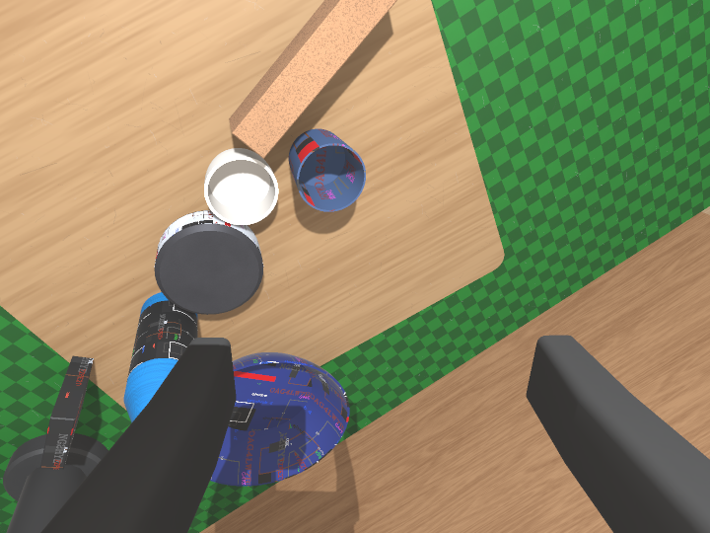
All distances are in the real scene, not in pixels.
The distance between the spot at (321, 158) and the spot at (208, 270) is 131 mm.
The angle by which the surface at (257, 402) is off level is 0°.
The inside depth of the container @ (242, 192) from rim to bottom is 24 mm.
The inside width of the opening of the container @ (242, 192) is 50 mm.
